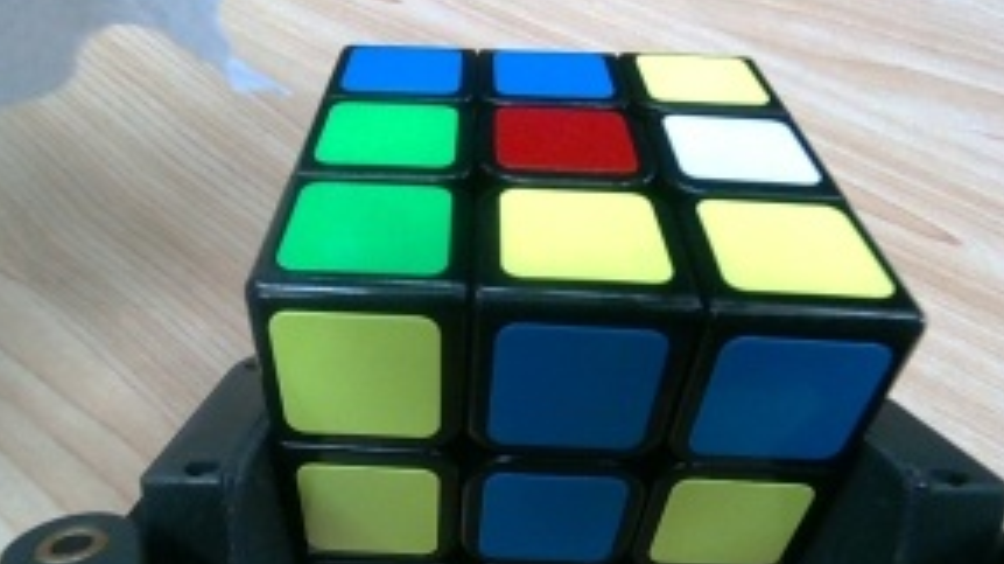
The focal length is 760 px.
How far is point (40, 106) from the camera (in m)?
0.21
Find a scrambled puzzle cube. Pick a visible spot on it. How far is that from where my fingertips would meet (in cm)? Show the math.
Where the fingertips would meet: at (516, 425), depth: about 11.2 cm
Scrambled puzzle cube: at (589, 320), depth: about 5.8 cm
Ahead = object depth - fingertip depth = 5.8 - 11.2 = -5.4 cm
Right of the fingertips: about 0.1 cm
Down from the fingertips: about -1.2 cm
Total distance = sqrt(ahead^2 + right^2 + down^2) = sqrt((-5.4)^2 + 0.1^2 + (-1.2)^2) = 5.5 cm
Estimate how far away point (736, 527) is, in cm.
7.5
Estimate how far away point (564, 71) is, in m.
0.09
